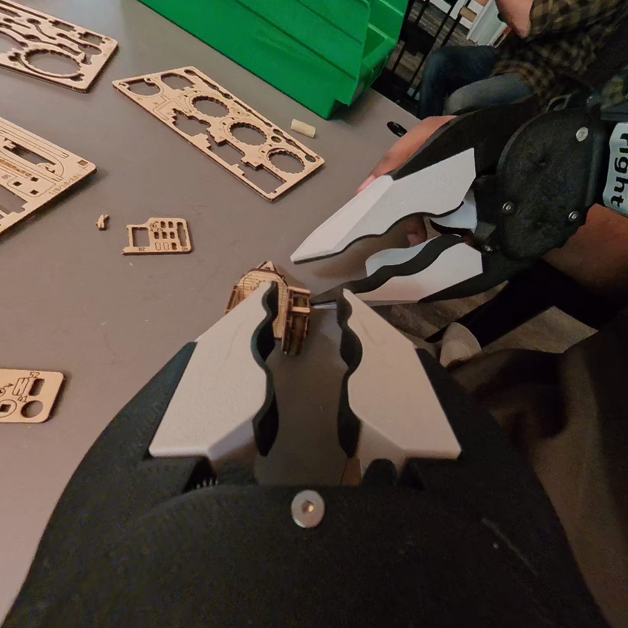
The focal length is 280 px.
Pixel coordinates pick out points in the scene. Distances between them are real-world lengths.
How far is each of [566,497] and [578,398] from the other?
6.5 cm

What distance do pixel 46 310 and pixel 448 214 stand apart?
210 millimetres

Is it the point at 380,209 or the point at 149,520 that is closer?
the point at 149,520

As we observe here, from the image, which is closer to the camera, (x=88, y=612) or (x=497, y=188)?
(x=88, y=612)

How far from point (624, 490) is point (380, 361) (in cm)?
14.9

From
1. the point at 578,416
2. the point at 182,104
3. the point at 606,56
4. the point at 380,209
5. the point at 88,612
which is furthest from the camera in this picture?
the point at 606,56

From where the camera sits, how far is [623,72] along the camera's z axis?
2777mm

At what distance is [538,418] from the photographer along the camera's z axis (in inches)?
7.08

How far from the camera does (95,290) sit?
15.4cm

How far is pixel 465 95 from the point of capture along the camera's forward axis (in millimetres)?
1223

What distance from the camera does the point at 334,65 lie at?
28.6cm

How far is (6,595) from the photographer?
0.10 metres

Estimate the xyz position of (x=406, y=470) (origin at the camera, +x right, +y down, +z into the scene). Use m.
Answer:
(0.021, 0.036, 0.064)

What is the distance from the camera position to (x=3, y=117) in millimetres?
185

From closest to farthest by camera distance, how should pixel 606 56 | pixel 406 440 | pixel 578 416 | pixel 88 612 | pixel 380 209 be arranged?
pixel 88 612
pixel 406 440
pixel 380 209
pixel 578 416
pixel 606 56

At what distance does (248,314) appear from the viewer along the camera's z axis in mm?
109

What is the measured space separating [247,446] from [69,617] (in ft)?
0.12

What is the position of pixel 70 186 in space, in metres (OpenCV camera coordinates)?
(-0.148, -0.078, 0.172)

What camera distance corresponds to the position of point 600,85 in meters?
1.32

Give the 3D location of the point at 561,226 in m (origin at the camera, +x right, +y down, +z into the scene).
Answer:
(0.136, -0.048, 0.157)

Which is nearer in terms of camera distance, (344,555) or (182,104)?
(344,555)

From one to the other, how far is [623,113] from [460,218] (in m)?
0.07

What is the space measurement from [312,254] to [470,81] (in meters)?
1.92
